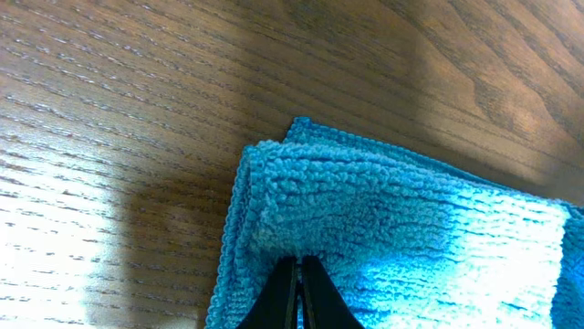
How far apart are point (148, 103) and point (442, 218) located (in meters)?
0.102

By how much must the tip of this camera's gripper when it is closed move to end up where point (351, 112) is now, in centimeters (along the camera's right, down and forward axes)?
(2.0, -5.1, 0.3)

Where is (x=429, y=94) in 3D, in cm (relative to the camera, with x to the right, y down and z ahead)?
(5.0, -2.6, 10.9)

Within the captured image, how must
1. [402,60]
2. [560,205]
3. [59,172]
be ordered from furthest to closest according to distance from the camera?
[560,205]
[402,60]
[59,172]

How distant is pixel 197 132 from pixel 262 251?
3.9cm

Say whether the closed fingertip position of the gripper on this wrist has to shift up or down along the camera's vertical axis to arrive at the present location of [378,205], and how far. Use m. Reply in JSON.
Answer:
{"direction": "up", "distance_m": 0.021}

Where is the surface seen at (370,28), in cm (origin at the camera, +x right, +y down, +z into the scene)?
(2.5, -4.4, 9.6)

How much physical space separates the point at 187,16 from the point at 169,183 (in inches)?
1.76

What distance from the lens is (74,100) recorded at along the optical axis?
7.1 centimetres

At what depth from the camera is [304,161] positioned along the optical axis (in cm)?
8.6

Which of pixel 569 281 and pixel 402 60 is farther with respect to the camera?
pixel 569 281

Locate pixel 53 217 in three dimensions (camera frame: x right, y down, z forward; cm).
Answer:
(-6.1, 1.3, 7.4)

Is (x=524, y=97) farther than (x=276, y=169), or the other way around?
(x=524, y=97)

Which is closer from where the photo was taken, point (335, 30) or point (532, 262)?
point (335, 30)

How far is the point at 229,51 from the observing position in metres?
0.082

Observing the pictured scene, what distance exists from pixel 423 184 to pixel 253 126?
6.0 centimetres

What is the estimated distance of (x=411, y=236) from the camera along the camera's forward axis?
0.339ft

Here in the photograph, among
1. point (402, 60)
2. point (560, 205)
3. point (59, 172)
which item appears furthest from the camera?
point (560, 205)

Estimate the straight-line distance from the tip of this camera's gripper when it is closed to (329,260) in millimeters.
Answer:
13

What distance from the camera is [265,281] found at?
0.076m

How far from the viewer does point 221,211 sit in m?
0.089

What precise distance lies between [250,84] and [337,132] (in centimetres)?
3.1

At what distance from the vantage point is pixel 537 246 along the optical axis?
126mm

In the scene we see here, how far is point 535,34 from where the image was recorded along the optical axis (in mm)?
123

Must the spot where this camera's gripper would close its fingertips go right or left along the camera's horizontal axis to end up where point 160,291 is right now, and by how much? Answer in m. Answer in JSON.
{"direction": "left", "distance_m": 0.038}

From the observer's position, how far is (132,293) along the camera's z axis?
0.083 metres
